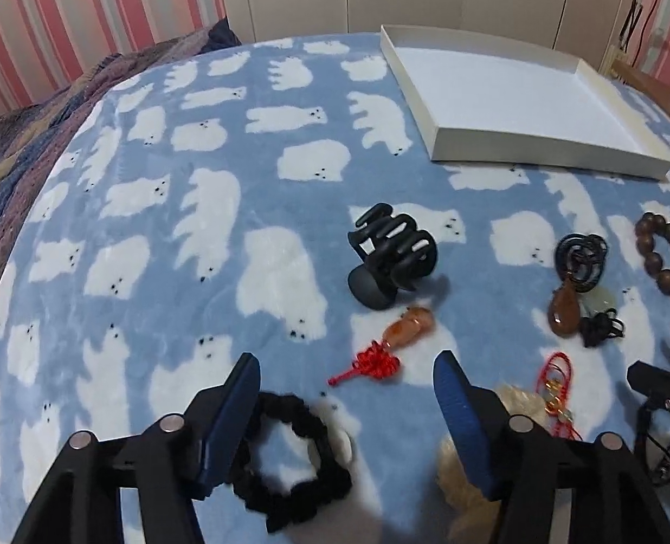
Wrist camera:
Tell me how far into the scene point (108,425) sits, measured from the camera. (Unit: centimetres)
15.4
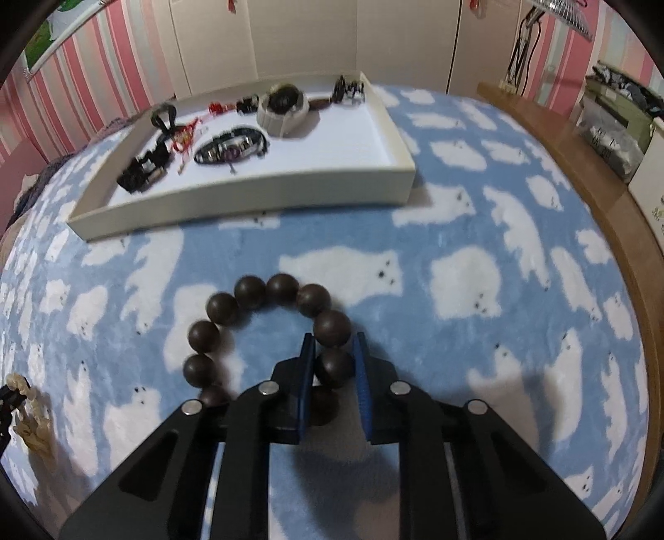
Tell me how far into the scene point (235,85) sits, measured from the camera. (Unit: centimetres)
27.0
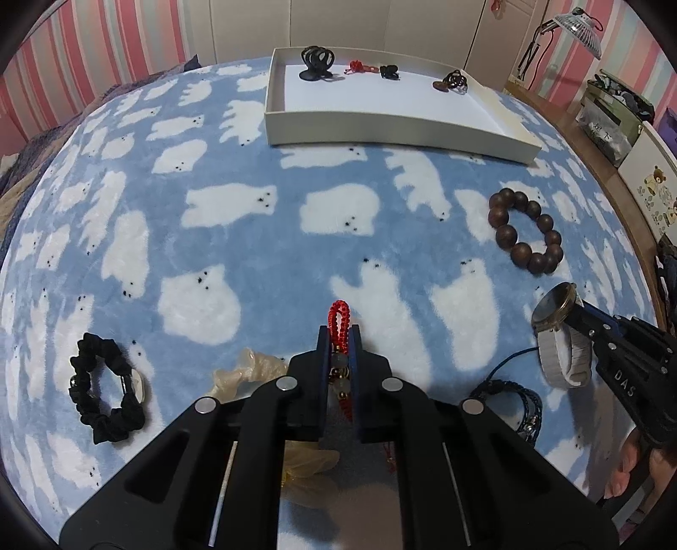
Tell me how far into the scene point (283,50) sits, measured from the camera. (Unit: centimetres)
28.7
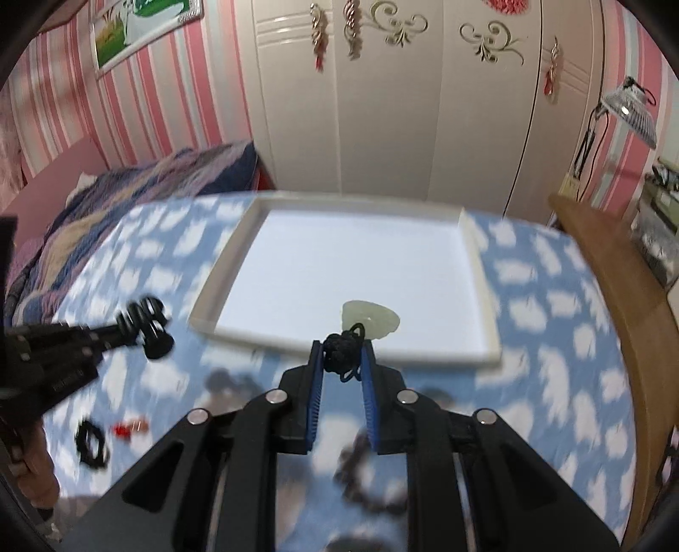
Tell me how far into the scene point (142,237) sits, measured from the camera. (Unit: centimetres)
40.7
